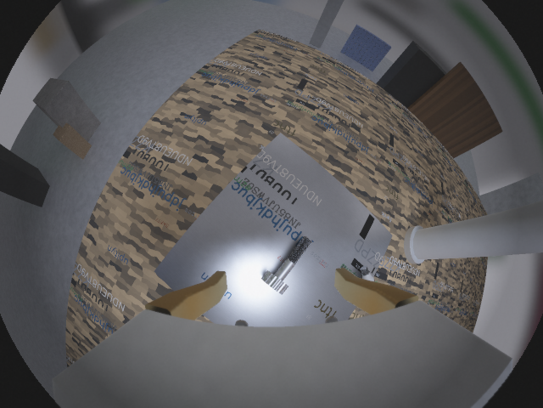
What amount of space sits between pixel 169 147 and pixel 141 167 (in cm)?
6.2

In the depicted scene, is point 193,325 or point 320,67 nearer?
point 193,325

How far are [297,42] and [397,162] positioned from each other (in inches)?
19.56

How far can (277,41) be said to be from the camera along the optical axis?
1.377 feet

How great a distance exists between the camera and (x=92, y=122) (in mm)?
938

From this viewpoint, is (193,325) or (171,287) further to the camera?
(171,287)

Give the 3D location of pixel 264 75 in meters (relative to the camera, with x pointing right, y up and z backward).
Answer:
(-0.017, 0.307, -0.360)

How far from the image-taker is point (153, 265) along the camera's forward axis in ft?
0.748

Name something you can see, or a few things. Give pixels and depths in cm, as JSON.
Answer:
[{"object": "bulb", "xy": [366, 274], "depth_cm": 27.4}, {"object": "bolt", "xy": [286, 267], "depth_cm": 24.2}]

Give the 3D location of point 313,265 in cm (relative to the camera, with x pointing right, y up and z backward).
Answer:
(6.8, -9.9, -27.7)

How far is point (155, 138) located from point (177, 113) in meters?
0.068

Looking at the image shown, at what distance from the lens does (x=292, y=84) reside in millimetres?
368

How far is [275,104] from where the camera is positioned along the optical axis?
0.341 metres

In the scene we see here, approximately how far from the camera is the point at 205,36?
155.8 centimetres

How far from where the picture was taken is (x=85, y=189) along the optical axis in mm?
916

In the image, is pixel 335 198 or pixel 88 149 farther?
pixel 88 149

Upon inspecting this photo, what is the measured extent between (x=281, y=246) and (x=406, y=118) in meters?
0.603

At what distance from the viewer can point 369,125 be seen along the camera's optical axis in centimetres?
38.9
